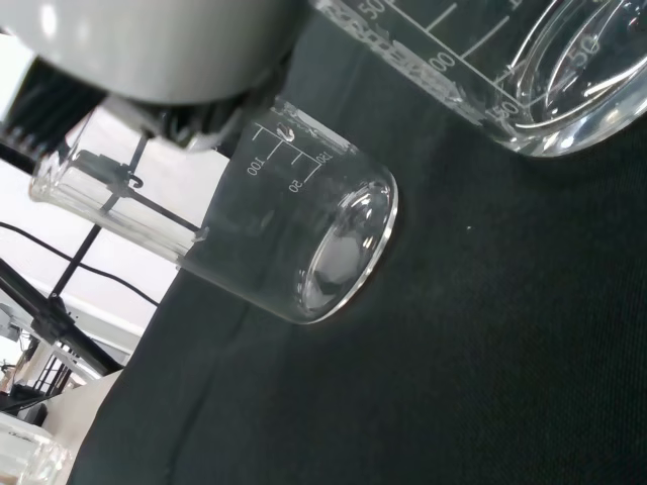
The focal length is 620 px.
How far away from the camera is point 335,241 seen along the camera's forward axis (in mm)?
208

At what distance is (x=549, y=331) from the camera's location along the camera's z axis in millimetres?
115

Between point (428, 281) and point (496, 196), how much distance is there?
2.8 centimetres

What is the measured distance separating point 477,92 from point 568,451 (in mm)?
78

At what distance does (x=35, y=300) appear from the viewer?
603 millimetres

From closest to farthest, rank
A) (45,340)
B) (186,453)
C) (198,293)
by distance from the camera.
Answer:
(186,453) → (198,293) → (45,340)

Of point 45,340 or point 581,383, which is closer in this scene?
point 581,383

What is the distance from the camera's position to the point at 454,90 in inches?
5.51

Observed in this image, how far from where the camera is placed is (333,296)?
0.201 meters

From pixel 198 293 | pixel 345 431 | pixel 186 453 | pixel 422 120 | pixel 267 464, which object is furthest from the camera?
pixel 198 293

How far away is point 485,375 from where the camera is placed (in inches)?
4.86

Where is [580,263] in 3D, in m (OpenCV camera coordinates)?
(0.048, 0.004, 0.117)

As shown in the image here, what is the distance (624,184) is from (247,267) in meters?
0.117

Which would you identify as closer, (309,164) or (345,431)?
(345,431)

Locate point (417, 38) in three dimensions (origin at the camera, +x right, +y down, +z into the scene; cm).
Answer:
(1.9, -4.2, 12.8)

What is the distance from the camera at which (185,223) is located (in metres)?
0.185

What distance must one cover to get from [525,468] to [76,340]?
0.573 m

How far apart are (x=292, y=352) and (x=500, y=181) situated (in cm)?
9.7

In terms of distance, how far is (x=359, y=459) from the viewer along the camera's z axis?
5.78 inches

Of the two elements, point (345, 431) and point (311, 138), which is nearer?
point (345, 431)

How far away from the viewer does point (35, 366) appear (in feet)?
9.030

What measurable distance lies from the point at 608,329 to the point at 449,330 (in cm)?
4.3

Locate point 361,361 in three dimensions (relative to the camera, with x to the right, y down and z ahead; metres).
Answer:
(0.010, 0.032, 0.169)
